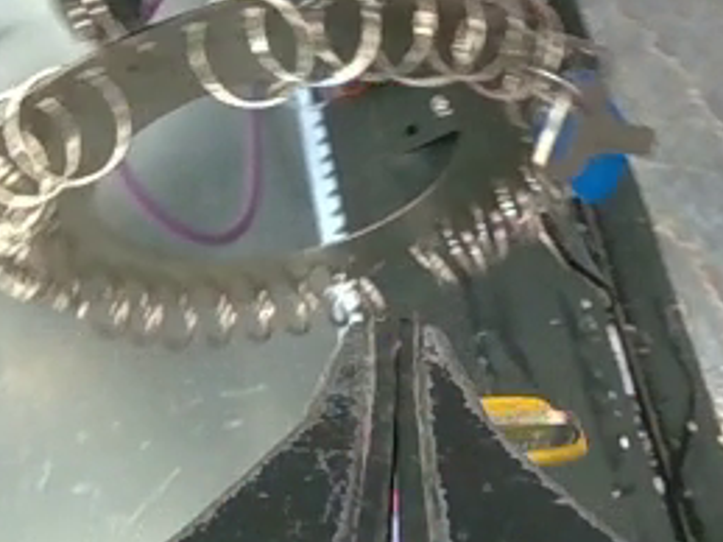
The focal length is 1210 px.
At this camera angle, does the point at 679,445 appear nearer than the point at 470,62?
No

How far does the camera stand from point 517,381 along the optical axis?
0.525 metres

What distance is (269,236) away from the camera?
2.032ft

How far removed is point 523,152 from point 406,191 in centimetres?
32.8

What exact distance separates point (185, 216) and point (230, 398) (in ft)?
0.360

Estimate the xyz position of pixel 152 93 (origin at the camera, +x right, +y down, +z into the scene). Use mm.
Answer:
(-39, -33, 224)

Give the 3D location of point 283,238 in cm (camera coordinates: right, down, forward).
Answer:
(-3.9, -1.7, 61.4)

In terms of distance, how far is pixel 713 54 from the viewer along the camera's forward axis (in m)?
0.528

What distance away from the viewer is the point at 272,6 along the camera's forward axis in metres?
0.219

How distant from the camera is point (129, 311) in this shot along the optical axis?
26.7cm

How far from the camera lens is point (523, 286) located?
1.763 feet

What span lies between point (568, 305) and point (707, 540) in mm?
114

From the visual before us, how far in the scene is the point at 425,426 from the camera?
0.350 ft

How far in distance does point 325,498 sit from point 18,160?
0.525 feet

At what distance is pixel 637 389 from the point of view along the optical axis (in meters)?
0.502

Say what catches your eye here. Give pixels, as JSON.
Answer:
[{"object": "blue key", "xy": [593, 155]}]
